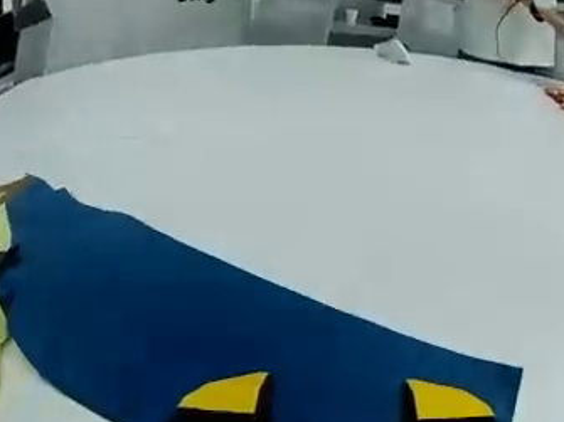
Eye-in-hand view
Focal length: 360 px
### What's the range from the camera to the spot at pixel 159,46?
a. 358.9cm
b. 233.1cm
b. 233.1cm

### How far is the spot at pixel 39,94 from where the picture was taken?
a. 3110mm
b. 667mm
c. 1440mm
b. 667mm

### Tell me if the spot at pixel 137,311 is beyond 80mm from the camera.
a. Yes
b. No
a. Yes

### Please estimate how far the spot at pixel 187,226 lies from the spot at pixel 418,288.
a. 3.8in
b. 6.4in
b. 6.4in

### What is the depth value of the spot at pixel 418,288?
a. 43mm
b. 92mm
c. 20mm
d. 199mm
d. 199mm

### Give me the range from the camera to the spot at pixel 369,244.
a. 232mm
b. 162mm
a. 232mm

